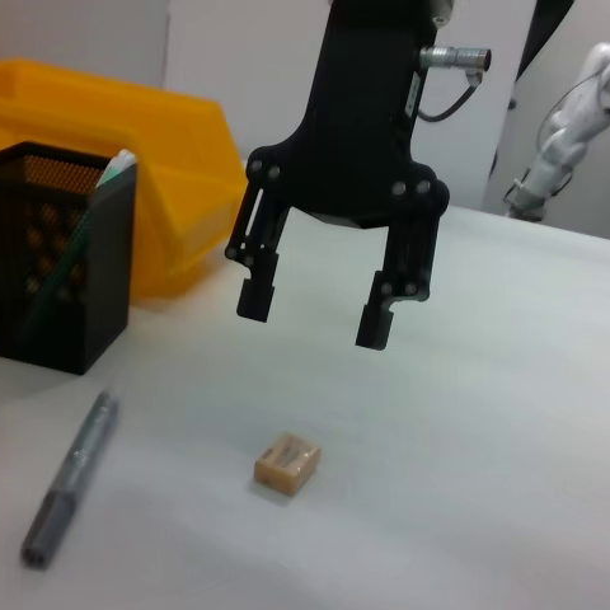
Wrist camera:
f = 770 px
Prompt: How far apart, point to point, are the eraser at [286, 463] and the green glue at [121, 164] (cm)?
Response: 19.4 centimetres.

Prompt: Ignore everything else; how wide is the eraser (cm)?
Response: 2.5 centimetres.

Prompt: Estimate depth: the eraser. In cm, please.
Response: 37.4 centimetres.

